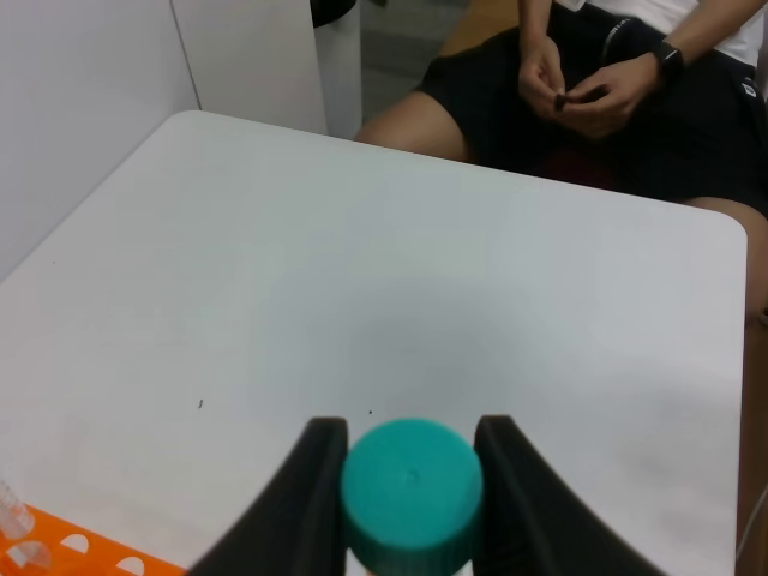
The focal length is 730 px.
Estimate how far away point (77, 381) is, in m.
0.53
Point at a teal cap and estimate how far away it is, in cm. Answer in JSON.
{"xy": [413, 491], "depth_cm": 9.5}
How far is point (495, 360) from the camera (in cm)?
54.0
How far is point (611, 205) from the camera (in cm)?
67.4
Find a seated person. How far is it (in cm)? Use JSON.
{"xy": [576, 96], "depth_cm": 85.2}
